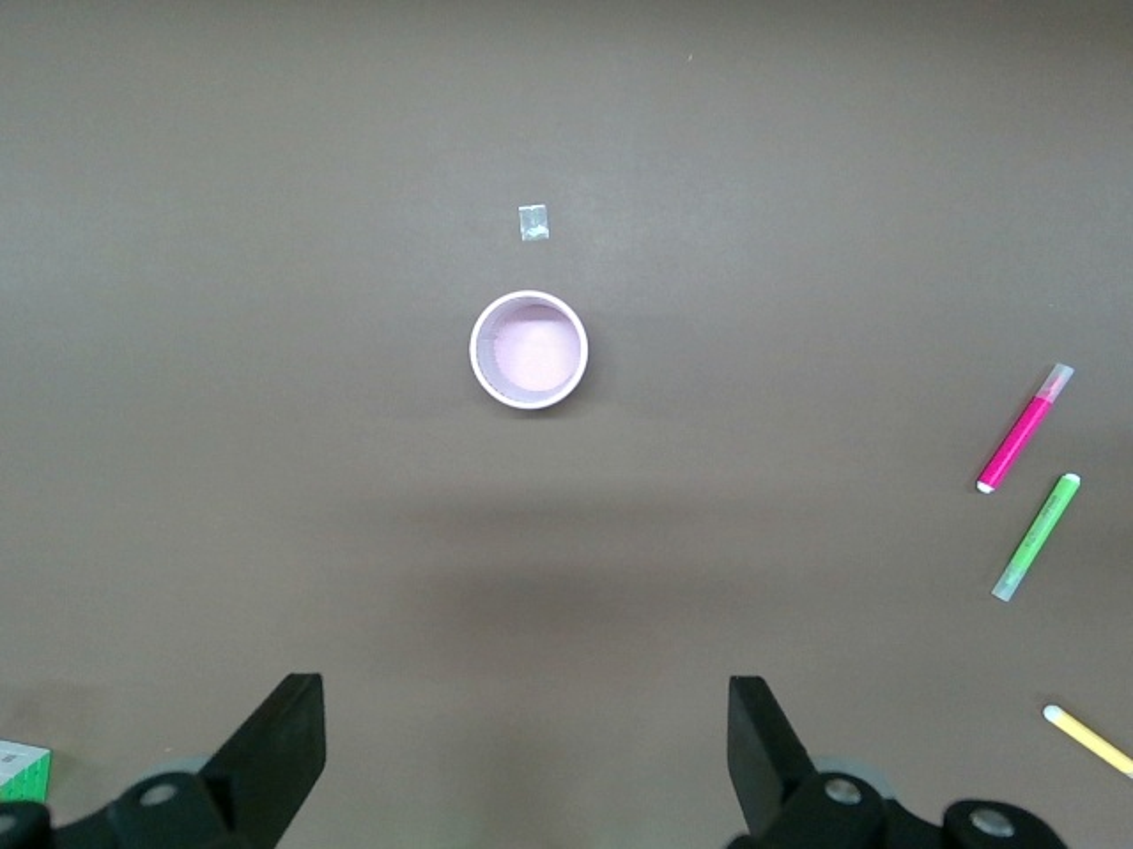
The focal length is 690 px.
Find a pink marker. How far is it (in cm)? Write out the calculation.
Location: (1040, 405)
Opposite edges: (982, 490), (1067, 366)
Size in the image = √((1067 - 982)² + (490 - 366)²) = 150 px
True size ≈ 13.3 cm
Depth = focal length · true size / size in the image = 690 · 13.3 / 150 = 61.2 cm
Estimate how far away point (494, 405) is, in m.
0.633
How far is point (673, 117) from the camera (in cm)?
59.3
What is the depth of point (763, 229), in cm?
60.4
